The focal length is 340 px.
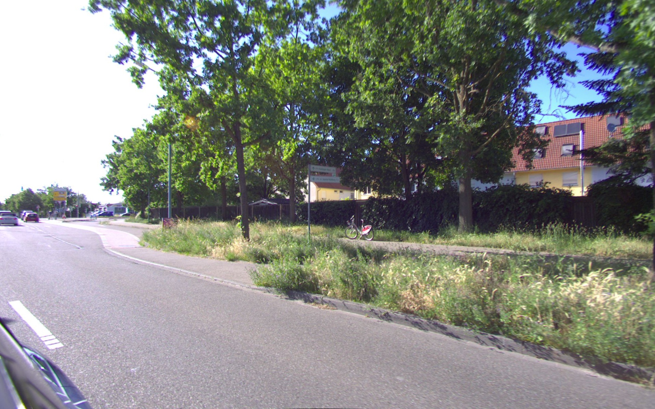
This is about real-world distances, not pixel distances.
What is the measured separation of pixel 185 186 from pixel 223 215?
4.48 m

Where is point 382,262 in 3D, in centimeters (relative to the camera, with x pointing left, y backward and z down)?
(-174, -987, 167)

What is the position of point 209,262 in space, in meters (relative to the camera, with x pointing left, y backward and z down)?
(3.65, -10.97, 1.85)

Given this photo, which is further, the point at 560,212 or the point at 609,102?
the point at 560,212

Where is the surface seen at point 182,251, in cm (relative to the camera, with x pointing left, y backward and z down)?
(519, -1264, 174)

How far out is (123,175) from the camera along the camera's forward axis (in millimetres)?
40272

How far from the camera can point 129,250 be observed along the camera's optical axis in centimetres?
1618

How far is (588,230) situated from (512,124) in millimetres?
5694

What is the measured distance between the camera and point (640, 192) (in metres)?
13.9

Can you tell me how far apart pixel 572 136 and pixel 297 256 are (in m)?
36.9

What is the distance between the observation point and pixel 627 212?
13.9 m

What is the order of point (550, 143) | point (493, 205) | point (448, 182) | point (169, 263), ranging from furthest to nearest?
point (448, 182)
point (493, 205)
point (550, 143)
point (169, 263)

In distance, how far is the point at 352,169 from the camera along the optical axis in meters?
19.3

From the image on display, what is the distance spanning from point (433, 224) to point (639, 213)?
27.8ft

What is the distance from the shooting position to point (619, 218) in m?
14.0

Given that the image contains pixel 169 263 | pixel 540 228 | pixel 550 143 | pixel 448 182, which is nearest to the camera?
pixel 169 263

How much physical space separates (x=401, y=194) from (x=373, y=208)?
2.21 meters

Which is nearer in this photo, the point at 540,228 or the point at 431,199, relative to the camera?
the point at 540,228

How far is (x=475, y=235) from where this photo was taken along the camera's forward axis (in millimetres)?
14281

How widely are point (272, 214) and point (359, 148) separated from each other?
13.4m

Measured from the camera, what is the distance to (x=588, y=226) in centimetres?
1513

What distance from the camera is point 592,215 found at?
49.5 feet

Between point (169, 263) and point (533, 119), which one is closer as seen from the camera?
point (169, 263)
